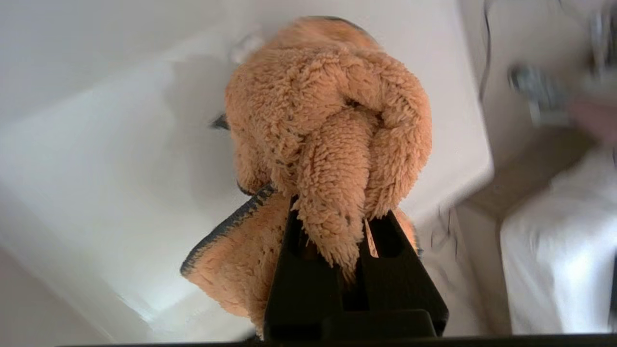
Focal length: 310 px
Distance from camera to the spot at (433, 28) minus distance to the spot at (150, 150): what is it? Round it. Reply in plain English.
4cm farther.
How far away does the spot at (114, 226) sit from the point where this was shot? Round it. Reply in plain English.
About 23cm.
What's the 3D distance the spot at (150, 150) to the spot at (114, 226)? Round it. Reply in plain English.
6cm or so.
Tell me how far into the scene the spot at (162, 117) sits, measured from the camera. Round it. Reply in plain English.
It's about 21cm away.
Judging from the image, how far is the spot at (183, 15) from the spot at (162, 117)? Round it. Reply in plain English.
Just about 7cm.
